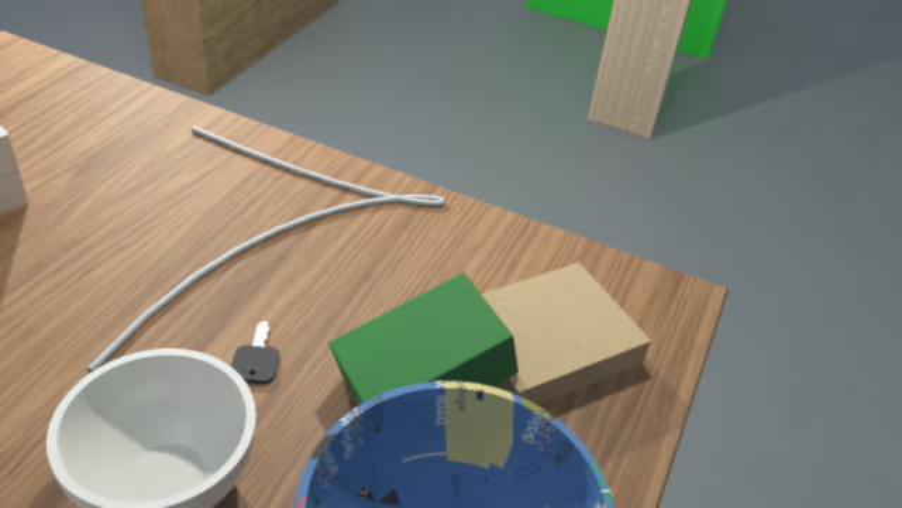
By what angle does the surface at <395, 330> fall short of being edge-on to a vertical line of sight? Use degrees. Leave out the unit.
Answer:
75
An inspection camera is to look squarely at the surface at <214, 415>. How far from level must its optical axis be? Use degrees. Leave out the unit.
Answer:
37
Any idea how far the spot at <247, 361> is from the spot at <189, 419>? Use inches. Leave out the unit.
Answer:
2.1
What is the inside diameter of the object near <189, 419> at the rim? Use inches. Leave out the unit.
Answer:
3.4
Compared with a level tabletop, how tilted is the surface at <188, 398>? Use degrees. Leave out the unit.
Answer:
57
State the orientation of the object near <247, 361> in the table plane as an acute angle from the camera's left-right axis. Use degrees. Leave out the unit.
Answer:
89
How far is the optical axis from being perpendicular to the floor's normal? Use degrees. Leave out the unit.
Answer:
41
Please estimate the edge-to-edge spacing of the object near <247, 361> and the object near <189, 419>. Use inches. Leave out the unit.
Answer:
1.3
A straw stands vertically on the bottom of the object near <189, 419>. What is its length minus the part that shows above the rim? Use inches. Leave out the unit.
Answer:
1.7
